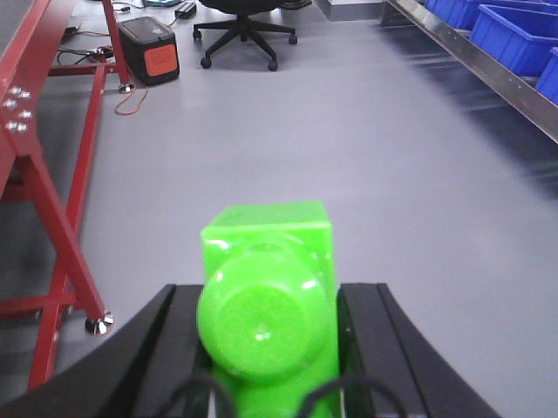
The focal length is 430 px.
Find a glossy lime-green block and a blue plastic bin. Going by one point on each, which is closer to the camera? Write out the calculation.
Glossy lime-green block: at (268, 313), depth ≈ 8.5 cm
Blue plastic bin: at (520, 38), depth ≈ 168.3 cm
Comparison: 8.5 < 168.3
Closer to the camera: glossy lime-green block
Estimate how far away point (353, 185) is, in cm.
175.1
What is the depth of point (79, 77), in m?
2.308
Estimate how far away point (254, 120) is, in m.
2.058
